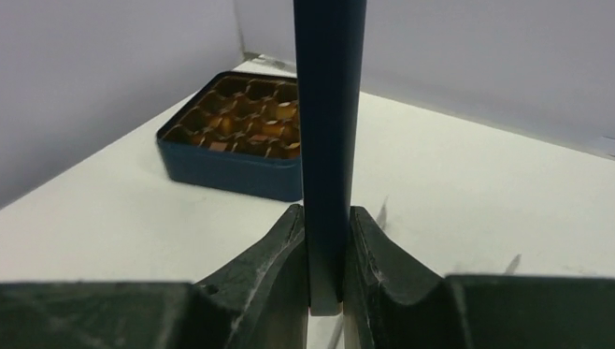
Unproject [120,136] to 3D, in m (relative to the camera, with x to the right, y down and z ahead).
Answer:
(-0.289, -0.060, 0.644)

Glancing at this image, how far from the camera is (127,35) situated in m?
0.598

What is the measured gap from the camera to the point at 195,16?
2.247 feet

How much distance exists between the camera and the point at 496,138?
533 millimetres

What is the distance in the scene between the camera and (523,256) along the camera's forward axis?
385 mm

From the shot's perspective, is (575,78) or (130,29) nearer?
(575,78)

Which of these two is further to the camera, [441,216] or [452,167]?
[452,167]

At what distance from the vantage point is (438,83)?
612mm

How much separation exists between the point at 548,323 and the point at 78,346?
35 millimetres

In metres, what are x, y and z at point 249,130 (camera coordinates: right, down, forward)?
(-0.071, -0.054, 0.505)

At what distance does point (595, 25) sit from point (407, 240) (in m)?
0.338

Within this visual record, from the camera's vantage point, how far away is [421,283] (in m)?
0.076

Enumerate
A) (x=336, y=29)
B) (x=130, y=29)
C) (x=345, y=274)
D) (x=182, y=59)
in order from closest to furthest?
1. (x=336, y=29)
2. (x=345, y=274)
3. (x=130, y=29)
4. (x=182, y=59)

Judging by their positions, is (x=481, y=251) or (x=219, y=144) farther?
(x=219, y=144)

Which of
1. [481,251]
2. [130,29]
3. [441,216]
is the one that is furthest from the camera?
[130,29]

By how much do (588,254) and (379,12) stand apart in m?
0.425

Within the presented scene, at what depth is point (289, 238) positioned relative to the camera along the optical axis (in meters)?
0.106

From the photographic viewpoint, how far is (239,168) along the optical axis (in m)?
0.454

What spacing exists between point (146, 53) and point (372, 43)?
35.2cm

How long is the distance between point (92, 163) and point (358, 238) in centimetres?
53.3

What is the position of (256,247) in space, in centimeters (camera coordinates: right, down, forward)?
(-1.2, 1.8, 10.0)

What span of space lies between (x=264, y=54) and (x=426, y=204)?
19.10 inches

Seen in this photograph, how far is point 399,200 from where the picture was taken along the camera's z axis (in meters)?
0.456
